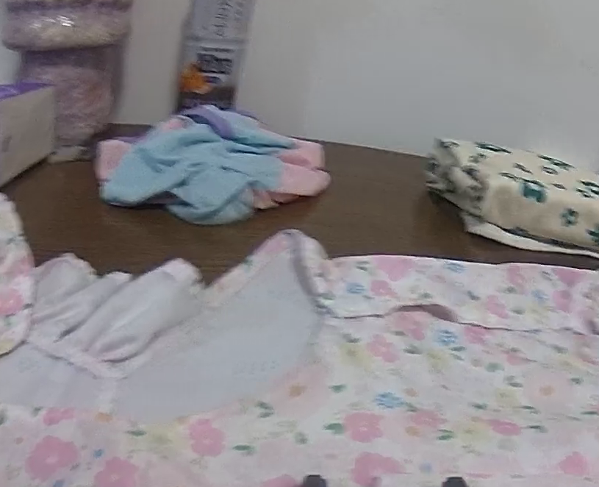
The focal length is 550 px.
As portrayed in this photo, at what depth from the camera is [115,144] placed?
0.397 metres

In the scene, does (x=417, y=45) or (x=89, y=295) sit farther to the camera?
(x=417, y=45)

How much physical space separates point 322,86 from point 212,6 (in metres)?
0.166

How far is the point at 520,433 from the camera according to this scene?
0.193 m

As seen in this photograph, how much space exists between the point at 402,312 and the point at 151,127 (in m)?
0.409

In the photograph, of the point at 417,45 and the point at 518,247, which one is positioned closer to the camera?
the point at 518,247

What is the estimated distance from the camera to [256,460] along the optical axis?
175 millimetres

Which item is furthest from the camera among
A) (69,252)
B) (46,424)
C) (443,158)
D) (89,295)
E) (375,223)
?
(443,158)

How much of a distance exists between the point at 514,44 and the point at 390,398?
20.36 inches

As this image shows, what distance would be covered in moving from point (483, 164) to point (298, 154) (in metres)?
0.149

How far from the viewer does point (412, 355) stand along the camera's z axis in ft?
0.790

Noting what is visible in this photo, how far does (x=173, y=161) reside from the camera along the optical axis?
1.215 feet

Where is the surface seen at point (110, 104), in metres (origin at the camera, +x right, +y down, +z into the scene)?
(-0.202, -0.154, 0.549)

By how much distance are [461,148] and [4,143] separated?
367mm

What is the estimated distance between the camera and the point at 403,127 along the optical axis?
2.042ft

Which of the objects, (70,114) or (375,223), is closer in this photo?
(375,223)

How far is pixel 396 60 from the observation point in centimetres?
58.9

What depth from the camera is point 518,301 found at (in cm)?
29.3

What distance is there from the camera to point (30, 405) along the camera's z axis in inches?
7.12

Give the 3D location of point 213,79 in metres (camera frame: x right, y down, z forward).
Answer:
(-0.087, -0.164, 0.522)

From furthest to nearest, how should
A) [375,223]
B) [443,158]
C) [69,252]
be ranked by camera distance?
[443,158]
[375,223]
[69,252]

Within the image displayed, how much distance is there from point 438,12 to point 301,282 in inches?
16.87

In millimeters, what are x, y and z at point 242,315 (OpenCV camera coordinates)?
(-27, 33, 253)
